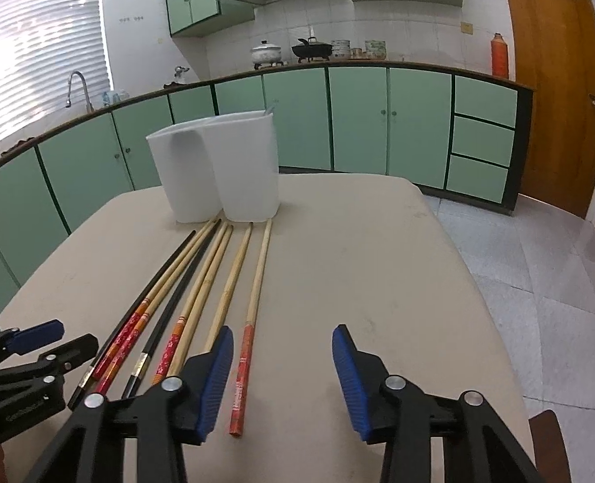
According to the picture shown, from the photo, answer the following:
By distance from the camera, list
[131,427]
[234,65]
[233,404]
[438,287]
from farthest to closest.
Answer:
[234,65] → [438,287] → [233,404] → [131,427]

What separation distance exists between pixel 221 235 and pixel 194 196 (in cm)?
6.4

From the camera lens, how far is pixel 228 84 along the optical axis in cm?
174.0

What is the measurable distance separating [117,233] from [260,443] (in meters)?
0.351

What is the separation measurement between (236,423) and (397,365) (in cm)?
10.2

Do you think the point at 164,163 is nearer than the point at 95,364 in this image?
No

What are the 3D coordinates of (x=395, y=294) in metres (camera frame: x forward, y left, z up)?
(0.202, -0.077, -0.040)

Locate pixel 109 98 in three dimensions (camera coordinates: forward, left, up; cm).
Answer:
(149.7, 140.1, 113.7)

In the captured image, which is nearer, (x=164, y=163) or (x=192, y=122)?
(x=164, y=163)

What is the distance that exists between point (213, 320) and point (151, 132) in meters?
1.707

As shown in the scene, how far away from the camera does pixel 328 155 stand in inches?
67.90

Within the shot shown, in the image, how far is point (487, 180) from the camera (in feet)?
4.133

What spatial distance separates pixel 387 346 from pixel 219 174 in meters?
0.239

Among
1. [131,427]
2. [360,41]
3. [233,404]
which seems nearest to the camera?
[131,427]

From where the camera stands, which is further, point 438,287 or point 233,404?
point 438,287

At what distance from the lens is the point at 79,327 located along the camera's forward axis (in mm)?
185

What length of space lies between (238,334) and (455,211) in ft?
4.934

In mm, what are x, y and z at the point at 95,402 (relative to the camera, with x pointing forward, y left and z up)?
(53, 59, -46)

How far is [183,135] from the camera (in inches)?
10.17

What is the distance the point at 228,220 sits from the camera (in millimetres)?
326

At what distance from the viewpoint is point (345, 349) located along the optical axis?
96 millimetres

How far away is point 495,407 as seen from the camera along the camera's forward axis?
10.9 cm

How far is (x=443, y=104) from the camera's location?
3.874 ft
